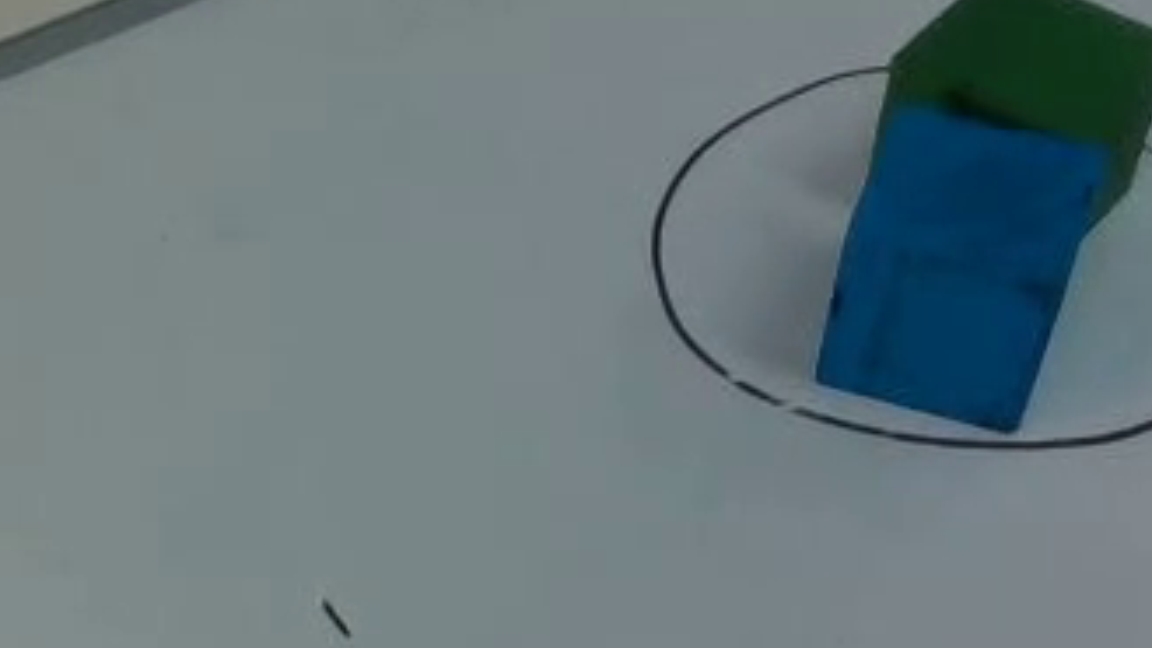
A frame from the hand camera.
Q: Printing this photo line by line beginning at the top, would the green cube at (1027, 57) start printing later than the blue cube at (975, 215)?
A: no
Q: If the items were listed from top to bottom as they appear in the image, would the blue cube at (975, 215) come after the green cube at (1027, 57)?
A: yes
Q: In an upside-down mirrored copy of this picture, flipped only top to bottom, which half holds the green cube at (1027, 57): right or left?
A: right
